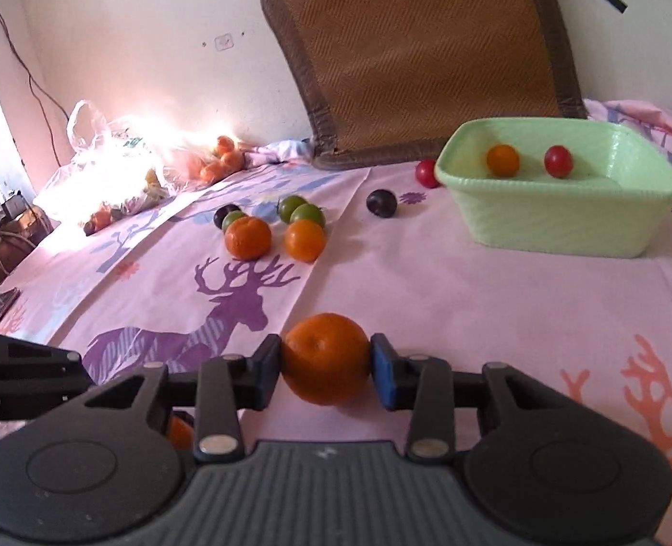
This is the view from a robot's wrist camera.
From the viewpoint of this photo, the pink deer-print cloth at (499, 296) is 183 mm away.
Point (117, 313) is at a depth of 262 mm.
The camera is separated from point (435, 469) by 52 mm.
